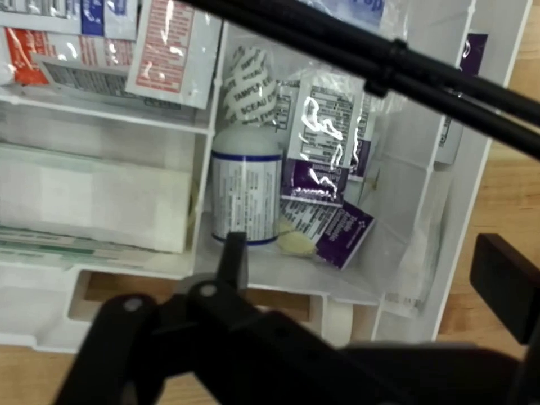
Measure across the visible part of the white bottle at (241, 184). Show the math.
True span ≈ 3.2 cm
Edge pixels: (212, 183), (280, 186)
Apparent span = sqrt((280 - 212)^2 + (186 - 183)^2) = 68 px
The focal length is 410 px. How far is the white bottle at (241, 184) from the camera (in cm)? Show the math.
Distance = focal length * true span / apparent span = 410 * 3.2 / 68 = 19.3 cm
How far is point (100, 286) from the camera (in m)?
0.225
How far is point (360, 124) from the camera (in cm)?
21.6
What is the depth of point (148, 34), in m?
0.179
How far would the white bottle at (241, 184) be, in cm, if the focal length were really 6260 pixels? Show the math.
Distance = focal length * true span / apparent span = 6260 * 3.2 / 68 = 294.6 cm
